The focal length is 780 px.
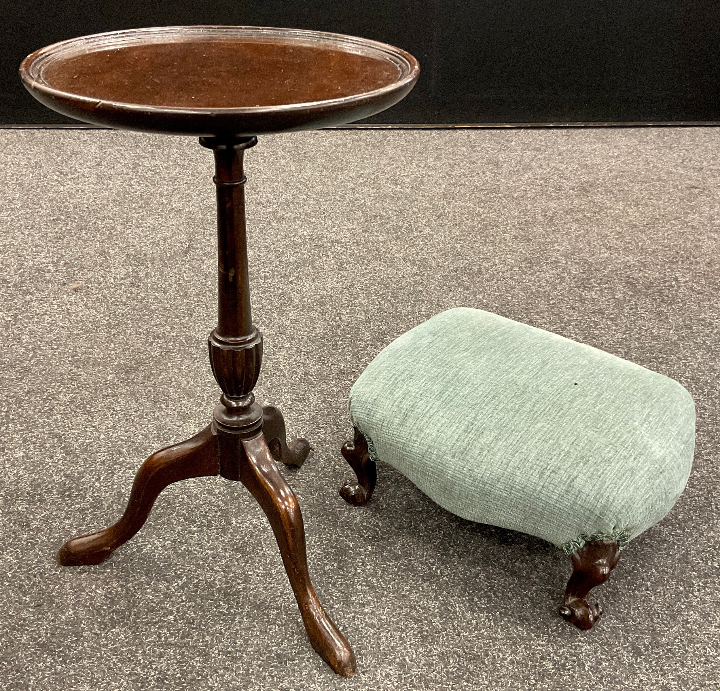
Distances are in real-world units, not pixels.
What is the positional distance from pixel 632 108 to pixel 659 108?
130 millimetres

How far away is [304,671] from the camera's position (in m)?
1.20

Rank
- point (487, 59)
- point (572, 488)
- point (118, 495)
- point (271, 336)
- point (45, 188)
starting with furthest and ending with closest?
point (487, 59) > point (45, 188) > point (271, 336) > point (118, 495) > point (572, 488)

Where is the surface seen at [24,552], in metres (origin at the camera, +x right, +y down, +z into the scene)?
(-0.60, 0.37, 1.38)

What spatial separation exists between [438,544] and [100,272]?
4.55 ft

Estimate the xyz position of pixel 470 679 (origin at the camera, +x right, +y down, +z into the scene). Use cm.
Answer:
(17, 51, 119)

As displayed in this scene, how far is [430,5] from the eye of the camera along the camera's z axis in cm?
334

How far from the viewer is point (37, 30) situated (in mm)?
3299

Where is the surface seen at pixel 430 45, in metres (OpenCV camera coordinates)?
(0.31, -1.32, 3.43)

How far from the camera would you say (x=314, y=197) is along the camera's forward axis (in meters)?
2.79

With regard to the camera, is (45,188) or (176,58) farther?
(45,188)

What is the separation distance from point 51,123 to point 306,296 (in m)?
1.87

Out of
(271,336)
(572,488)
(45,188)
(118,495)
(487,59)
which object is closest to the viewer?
(572,488)

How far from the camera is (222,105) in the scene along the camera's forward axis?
1.00 metres

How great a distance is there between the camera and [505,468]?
1.23 m

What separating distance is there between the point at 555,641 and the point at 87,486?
91cm

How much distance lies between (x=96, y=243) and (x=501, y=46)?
2.03m

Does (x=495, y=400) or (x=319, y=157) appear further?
(x=319, y=157)

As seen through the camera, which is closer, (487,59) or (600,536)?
(600,536)

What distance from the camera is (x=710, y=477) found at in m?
1.59

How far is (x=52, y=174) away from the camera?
292cm

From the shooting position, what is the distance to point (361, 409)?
138 cm

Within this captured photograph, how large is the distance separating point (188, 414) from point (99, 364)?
31 centimetres
